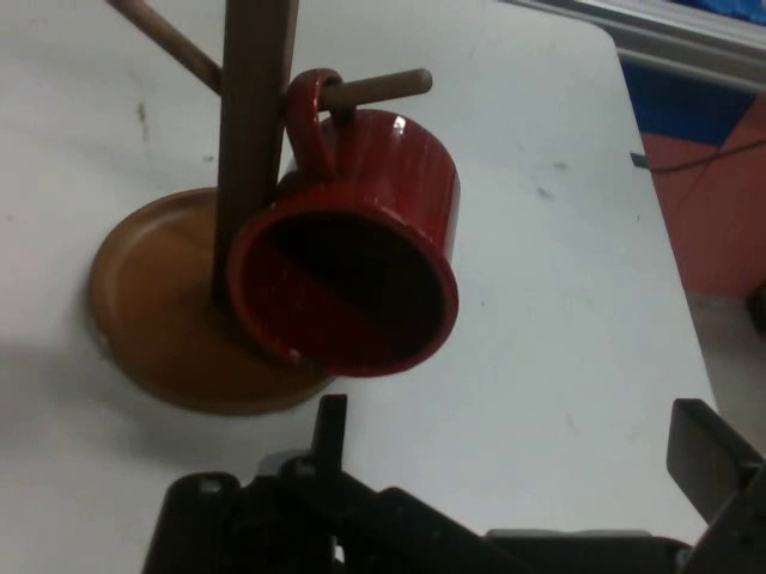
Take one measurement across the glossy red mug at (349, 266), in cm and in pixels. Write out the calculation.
Actual size ~ 12.1 cm
Edge pixels: (316, 363), (402, 118)
Size in the image = sqrt((402 - 316)**2 + (363 - 118)**2) = 260 px
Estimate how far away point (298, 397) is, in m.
0.369
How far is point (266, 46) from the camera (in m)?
0.270
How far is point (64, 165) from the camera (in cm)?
45.2
